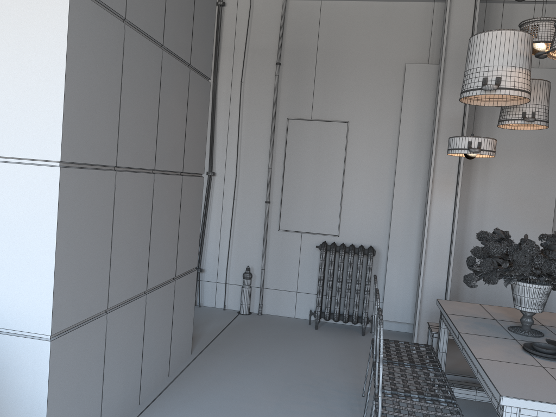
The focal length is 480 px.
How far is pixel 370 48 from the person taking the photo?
215 inches

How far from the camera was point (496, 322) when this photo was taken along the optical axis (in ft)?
10.5

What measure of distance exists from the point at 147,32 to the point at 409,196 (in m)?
3.38

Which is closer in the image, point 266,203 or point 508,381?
point 508,381

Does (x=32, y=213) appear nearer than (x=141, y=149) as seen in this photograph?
Yes

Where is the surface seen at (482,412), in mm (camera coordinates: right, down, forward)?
(1544, 1536, 3627)

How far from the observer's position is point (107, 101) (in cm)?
257

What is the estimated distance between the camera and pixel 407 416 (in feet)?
8.07

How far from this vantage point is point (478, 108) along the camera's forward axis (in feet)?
16.8

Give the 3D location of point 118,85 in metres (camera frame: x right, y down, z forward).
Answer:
(-0.88, -0.68, 2.66)

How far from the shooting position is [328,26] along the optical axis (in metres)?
5.54

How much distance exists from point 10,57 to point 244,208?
3.72 m

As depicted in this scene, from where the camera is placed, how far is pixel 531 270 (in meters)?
2.87

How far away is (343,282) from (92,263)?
141 inches

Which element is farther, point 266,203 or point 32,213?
point 266,203

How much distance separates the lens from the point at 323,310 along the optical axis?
5688mm

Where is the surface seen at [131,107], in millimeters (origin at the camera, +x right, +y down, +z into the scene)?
(-861, -596, 2833)

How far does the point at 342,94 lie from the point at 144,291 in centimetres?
338

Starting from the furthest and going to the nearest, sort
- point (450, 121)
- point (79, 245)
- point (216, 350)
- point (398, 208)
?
point (398, 208), point (450, 121), point (216, 350), point (79, 245)

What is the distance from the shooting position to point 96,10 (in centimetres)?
239

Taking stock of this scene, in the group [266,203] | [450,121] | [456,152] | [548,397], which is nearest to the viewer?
[548,397]

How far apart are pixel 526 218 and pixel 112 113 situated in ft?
14.3

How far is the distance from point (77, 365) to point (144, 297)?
30.5 inches
